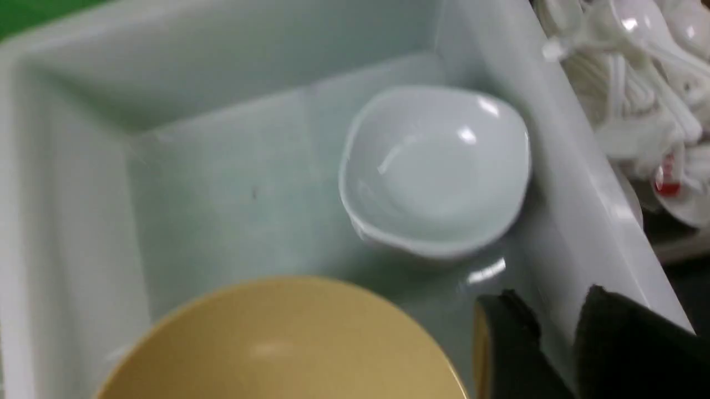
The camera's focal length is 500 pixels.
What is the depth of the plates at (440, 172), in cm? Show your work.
True size ≈ 12.3 cm
Endpoints: (344, 151), (526, 191)
Apparent size = √((526 − 344)² + (191 − 151)²) = 186 px
Distance from the camera = focal length × true size / apparent size = 500 × 12.3 / 186 = 33.1 cm
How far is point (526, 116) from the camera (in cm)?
36.4
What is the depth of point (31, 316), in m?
0.30
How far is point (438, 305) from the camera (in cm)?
43.1
